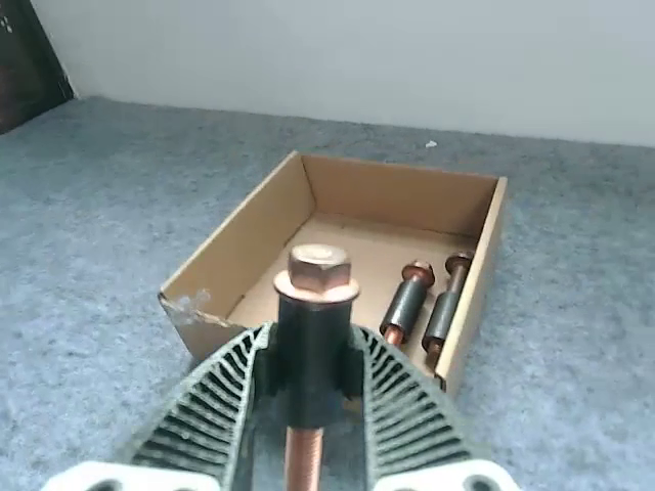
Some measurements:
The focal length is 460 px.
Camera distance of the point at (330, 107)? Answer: 49.5cm
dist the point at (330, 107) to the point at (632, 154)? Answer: 28.5cm
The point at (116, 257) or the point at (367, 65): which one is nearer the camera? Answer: the point at (116, 257)
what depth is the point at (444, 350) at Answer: 19.2cm
